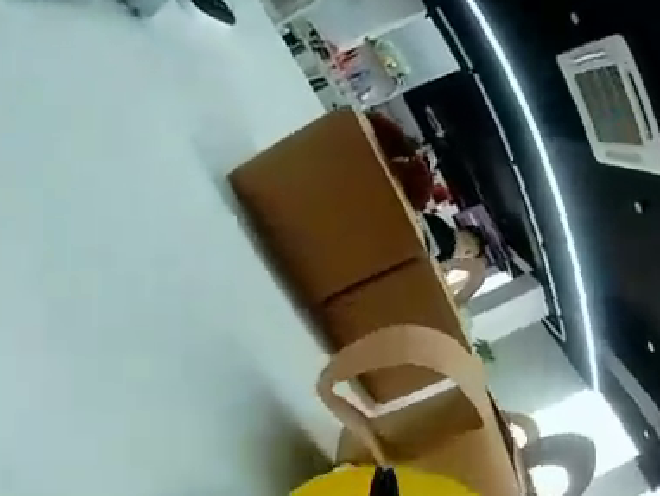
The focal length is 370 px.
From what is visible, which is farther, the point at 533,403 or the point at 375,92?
the point at 533,403

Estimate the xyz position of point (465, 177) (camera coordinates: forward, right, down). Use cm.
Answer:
(579.7, 224.4, -124.8)

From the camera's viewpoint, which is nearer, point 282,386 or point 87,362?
point 87,362

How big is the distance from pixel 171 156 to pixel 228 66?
0.206m

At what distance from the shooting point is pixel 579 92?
2111 millimetres

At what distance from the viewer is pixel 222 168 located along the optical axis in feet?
0.678

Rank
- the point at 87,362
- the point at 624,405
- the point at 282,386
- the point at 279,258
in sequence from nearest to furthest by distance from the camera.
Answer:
1. the point at 87,362
2. the point at 282,386
3. the point at 279,258
4. the point at 624,405

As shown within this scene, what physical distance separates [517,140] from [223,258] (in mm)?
4938

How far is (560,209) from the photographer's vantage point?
3.437 meters

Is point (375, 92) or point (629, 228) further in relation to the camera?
point (375, 92)

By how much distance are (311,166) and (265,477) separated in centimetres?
15.7

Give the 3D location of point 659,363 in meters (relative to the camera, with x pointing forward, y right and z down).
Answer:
(2.422, 3.309, 1.043)

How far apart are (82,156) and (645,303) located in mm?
3909

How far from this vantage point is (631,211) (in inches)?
92.11

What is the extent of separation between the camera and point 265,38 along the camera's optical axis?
2.047 feet

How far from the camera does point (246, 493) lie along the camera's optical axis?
0.317 feet

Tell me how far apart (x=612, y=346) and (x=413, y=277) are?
15.820 feet

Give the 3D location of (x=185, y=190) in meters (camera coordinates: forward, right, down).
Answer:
(0.159, -0.067, -0.028)

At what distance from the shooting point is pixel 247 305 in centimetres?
16.4

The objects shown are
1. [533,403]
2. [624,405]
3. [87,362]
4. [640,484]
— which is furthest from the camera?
[533,403]

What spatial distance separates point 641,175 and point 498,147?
3.105 m

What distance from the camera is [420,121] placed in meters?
5.536

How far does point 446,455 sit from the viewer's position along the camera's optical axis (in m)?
0.109
